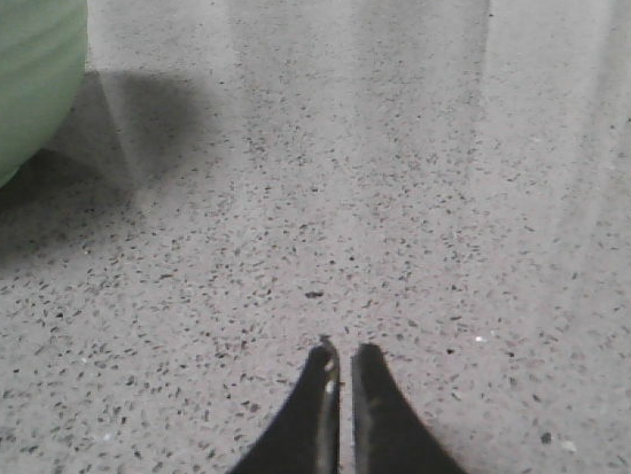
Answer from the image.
**What's the depth of point (17,360) in this frame, in centimetres? Number only.**
17.6

**In terms of distance from the camera, does point (607,231) exceed point (419,449)? (yes/no)**
yes

**Please estimate how far point (17,360) lies from point (607,231). I need it in centimetres. Number only.**
20.5

**Let me know the depth of point (104,267). I need it in centimetres. Number only.**
20.9

